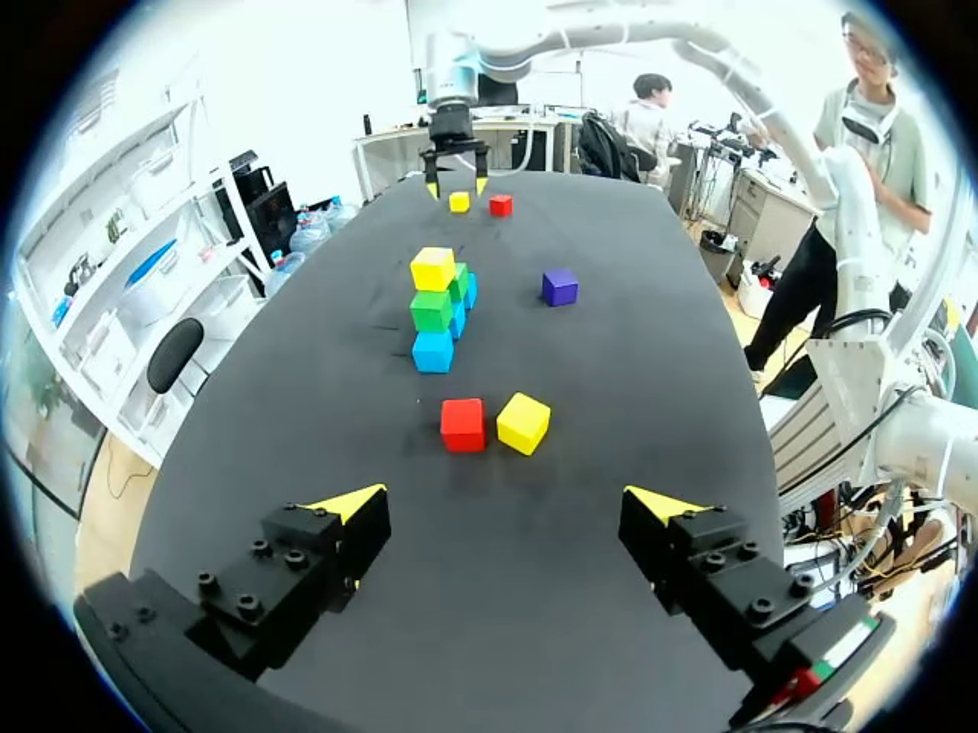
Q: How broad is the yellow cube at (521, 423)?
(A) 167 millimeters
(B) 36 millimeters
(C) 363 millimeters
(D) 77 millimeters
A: (B) 36 millimeters
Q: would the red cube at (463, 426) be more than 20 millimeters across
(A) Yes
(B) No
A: (A) Yes
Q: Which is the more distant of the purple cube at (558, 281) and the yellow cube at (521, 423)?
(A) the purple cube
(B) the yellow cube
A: (A) the purple cube
